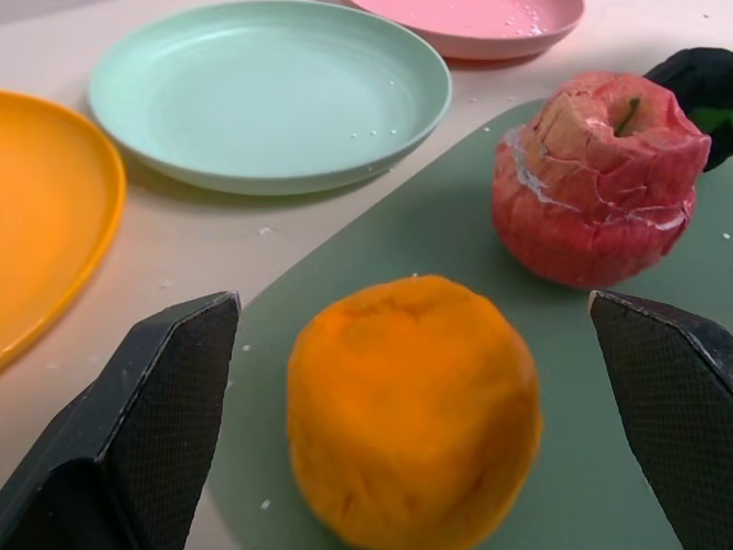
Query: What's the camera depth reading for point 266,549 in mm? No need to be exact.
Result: 131
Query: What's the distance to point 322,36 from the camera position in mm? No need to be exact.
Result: 327
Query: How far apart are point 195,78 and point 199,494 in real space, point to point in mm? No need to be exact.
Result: 273
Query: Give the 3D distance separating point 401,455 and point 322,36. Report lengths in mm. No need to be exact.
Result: 300
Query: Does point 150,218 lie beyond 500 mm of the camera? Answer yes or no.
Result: no
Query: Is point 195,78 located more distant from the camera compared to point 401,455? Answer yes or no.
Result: yes
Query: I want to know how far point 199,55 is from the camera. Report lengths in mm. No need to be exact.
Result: 306
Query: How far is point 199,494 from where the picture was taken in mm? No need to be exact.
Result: 78
